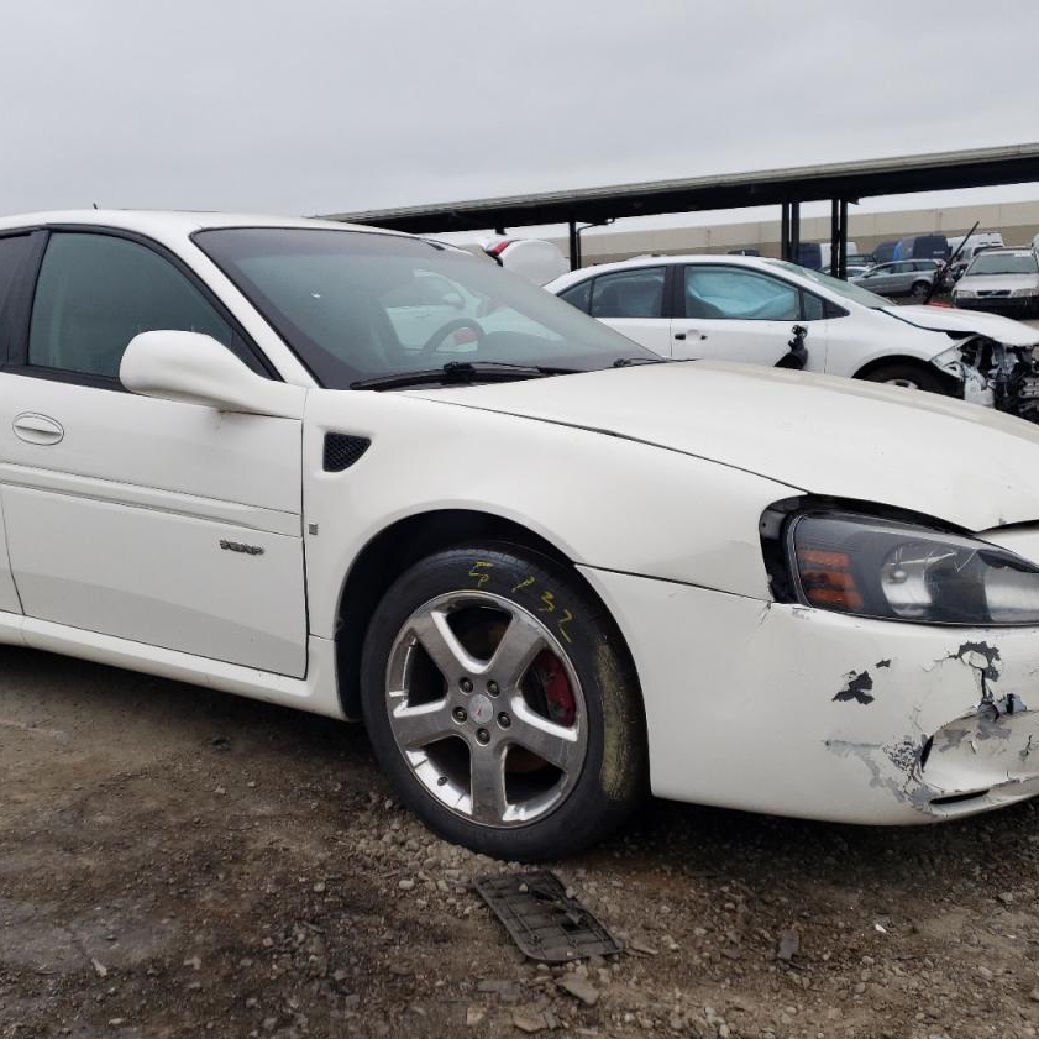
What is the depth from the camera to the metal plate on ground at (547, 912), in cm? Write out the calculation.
Opposite edges: (474, 886), (620, 951)
Physical size parallel to the image plane ≈ 33.7 cm
Size in the image = √((620 - 474)² + (951 - 886)²) = 160 px
Focal length ≈ 1280 px
Distance from the camera = focal length · physical size / size in the image = 1280 · 33.7 / 160 = 269.6 cm
